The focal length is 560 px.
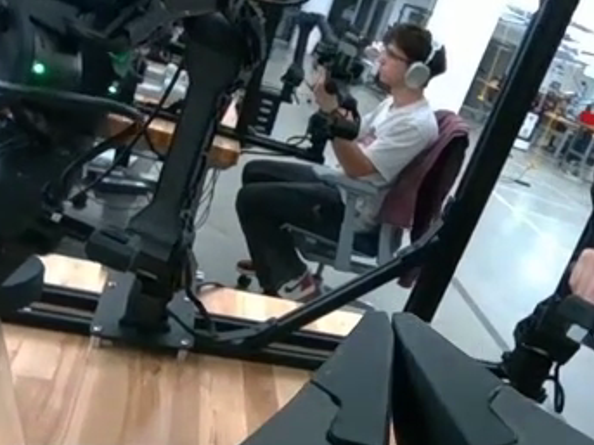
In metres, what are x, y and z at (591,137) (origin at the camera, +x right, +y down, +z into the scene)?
(2.609, -0.754, 4.771)

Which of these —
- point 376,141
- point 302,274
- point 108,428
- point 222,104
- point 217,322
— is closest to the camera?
point 222,104

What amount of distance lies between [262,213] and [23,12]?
1.937 m

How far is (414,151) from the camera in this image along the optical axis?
208.0 cm

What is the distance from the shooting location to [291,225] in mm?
2293

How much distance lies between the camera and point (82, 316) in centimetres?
74.6

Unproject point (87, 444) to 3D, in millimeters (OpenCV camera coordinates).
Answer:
(-210, 224, 576)

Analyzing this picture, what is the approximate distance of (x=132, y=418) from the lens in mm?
627

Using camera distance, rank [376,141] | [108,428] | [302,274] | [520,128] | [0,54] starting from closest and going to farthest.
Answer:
[0,54], [108,428], [520,128], [376,141], [302,274]

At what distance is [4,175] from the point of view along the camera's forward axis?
1.274 ft

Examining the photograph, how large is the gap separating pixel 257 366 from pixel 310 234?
5.016 feet

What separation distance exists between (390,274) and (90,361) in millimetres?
389

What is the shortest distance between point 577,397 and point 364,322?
10.242ft

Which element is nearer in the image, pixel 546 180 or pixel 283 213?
pixel 283 213

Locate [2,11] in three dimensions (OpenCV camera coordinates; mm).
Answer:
(-171, -123, 347)

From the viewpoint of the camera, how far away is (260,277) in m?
2.387

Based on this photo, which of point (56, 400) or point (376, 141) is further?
point (376, 141)

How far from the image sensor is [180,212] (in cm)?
48.3

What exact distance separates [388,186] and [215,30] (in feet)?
5.814

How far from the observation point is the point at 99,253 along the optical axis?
461 mm

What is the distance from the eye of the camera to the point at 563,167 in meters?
4.932

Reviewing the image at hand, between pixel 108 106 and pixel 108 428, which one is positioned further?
pixel 108 428

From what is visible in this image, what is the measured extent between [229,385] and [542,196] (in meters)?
4.877
